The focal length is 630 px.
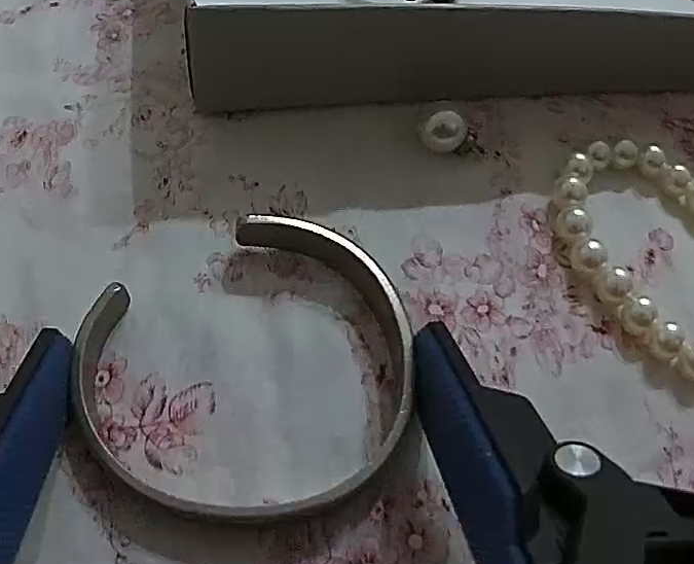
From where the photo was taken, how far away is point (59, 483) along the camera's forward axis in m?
0.108

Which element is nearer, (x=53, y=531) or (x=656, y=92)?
(x=53, y=531)

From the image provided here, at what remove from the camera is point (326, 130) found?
15.8 centimetres

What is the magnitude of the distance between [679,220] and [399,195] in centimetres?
8.1

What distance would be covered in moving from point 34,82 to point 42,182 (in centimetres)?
3.7

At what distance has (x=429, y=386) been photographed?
10.9 centimetres

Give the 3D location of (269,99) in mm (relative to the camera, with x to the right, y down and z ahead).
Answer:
(-19, -45, 153)

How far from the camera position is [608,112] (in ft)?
0.579

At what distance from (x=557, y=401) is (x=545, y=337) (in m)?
0.015

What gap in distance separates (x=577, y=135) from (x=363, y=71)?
6.6 cm

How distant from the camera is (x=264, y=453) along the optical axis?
11.8 centimetres

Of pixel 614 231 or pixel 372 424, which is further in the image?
pixel 614 231

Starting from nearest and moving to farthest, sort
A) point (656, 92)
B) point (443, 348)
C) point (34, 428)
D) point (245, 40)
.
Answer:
point (34, 428) < point (443, 348) < point (245, 40) < point (656, 92)

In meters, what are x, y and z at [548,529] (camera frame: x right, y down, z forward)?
(0.026, 0.032, 0.073)

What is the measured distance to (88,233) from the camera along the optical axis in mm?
135

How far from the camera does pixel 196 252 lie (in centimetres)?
13.7

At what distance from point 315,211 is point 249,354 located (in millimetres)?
38

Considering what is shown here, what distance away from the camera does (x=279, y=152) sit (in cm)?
15.3

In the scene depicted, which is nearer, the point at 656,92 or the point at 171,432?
the point at 171,432

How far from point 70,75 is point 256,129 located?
5.7 centimetres

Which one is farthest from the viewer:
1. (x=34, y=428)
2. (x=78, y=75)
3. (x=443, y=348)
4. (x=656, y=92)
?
(x=656, y=92)

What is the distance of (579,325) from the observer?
0.460 feet

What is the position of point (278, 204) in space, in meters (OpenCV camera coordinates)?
(-0.016, -0.018, 0.146)
